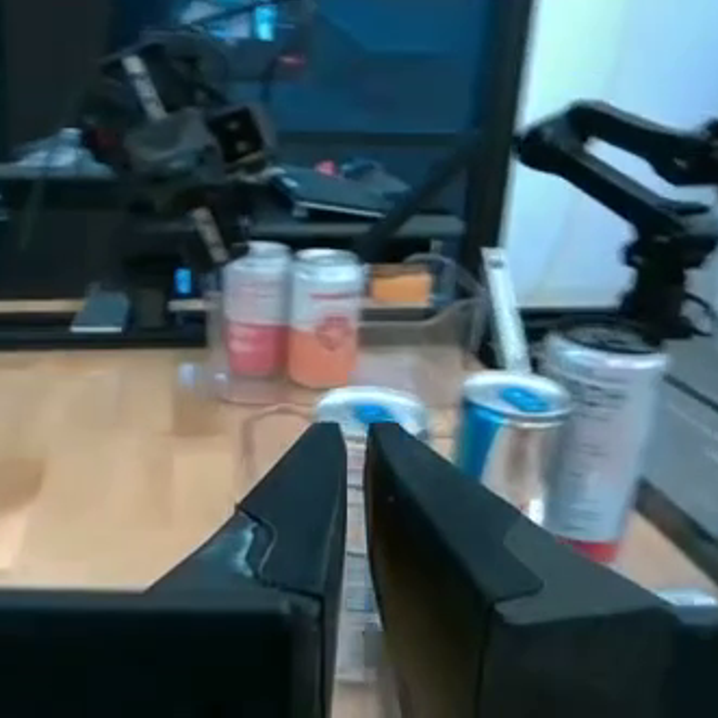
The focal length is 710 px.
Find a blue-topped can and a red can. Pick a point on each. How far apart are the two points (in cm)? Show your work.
Blue-topped can: pixel (517, 404), depth ≈ 34.2 cm
Red can: pixel (267, 265), depth ≈ 67.6 cm
Gap in the image plane ≈ 15.7 cm
Depth gap = 67.6 − 34.2 = 33.4 cm
Total distance = √(gap in the image plane² + depth gap²) = √(15.7² + 33.4²) = 36.9 cm
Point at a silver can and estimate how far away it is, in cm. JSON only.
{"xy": [354, 406], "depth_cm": 33.3}
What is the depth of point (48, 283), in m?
1.192
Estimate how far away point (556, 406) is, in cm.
33.9
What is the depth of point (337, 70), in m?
2.430
